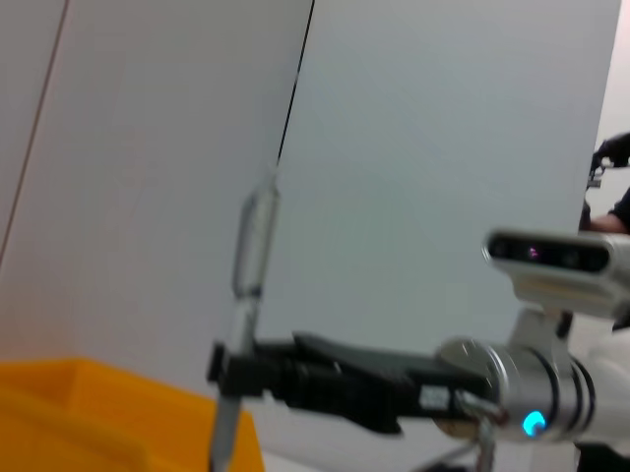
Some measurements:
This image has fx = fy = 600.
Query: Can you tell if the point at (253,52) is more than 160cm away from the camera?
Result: nope
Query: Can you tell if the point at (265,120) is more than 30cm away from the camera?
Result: yep
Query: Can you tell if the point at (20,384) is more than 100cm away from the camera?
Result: nope
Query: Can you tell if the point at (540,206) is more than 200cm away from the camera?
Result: nope
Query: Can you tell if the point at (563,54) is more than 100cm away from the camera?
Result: nope
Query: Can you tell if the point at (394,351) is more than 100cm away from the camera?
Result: nope
